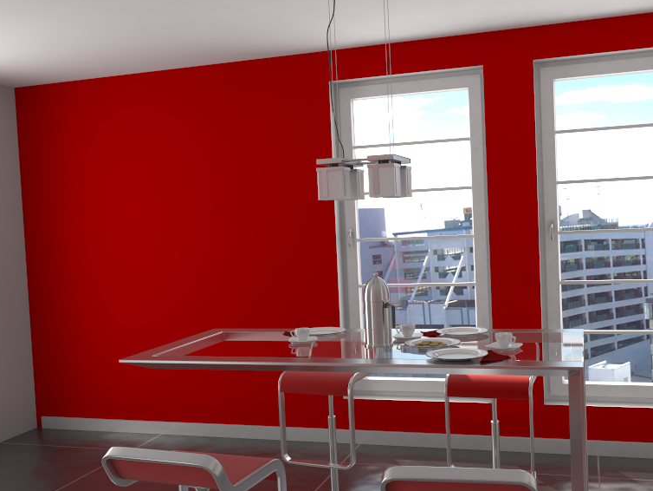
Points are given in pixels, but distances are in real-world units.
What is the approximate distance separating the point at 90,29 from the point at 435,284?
2.58m

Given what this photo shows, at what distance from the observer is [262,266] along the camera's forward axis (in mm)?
5269

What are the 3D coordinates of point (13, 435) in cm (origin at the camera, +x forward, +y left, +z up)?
(570, 232, -140)

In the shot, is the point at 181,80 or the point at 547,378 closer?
the point at 547,378

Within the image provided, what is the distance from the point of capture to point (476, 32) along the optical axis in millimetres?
4729

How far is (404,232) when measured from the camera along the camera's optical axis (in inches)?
200

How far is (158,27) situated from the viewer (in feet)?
14.0

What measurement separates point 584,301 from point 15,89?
4.37 m

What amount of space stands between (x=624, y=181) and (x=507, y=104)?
842 mm

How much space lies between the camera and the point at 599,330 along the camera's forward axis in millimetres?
4701

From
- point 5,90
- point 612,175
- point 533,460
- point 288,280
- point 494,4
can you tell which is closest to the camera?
point 533,460

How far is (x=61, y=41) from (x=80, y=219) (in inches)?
63.1

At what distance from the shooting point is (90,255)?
5.71 meters

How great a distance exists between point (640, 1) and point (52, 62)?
3587mm

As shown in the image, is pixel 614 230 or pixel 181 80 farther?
pixel 181 80

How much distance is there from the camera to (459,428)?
4.89 m

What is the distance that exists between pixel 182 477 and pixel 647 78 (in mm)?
3679

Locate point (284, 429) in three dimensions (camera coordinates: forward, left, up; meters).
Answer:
(3.88, 0.21, -0.93)

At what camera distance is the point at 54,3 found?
12.3 feet

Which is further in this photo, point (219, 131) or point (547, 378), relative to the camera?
point (219, 131)

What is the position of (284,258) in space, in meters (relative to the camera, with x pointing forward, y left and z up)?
(5.21, 0.28, -0.09)

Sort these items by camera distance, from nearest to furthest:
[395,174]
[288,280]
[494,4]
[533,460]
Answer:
[395,174] < [533,460] < [494,4] < [288,280]

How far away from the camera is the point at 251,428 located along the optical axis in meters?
5.34
